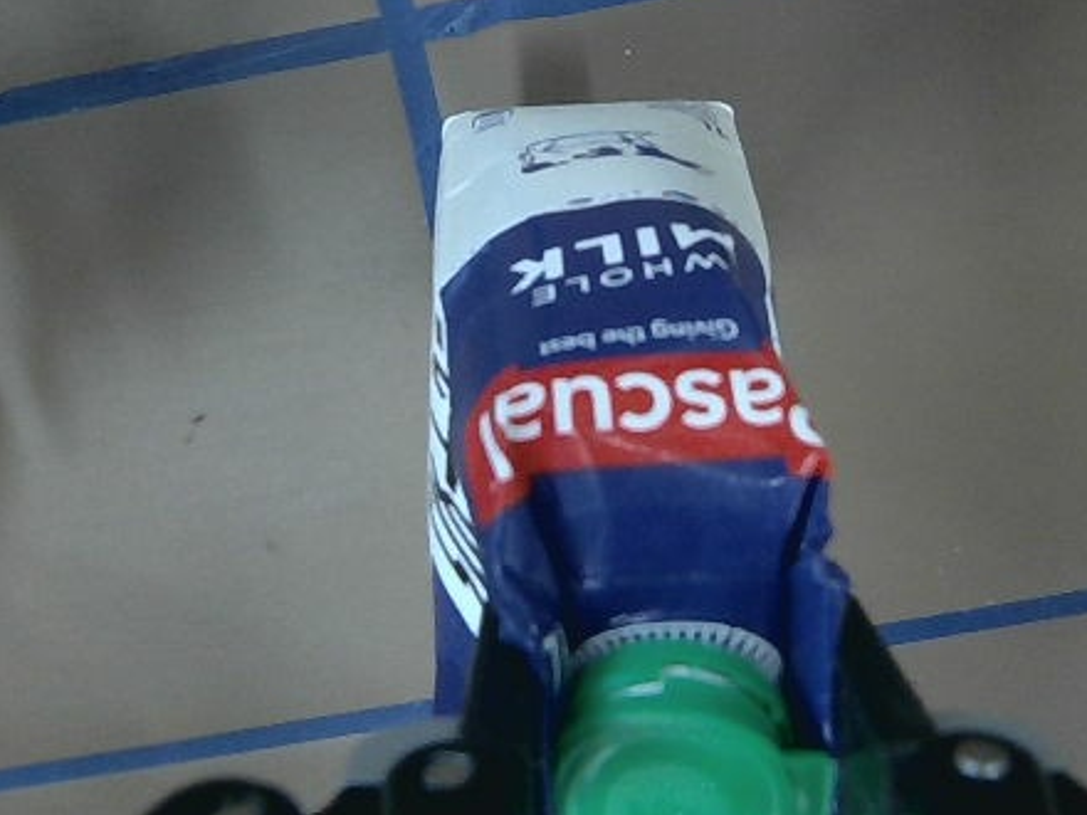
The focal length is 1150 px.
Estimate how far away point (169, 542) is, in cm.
38.1
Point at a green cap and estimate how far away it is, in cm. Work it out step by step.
Pixel: (673, 737)
Edge pixels: (562, 740), (786, 740)
Apparent size = 786 - 562 = 224 px
Actual size: about 2.7 cm
Depth = focal length * actual size / apparent size = 1150 * 2.7 / 224 = 13.9 cm
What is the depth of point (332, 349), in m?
0.36
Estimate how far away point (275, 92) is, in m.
0.33
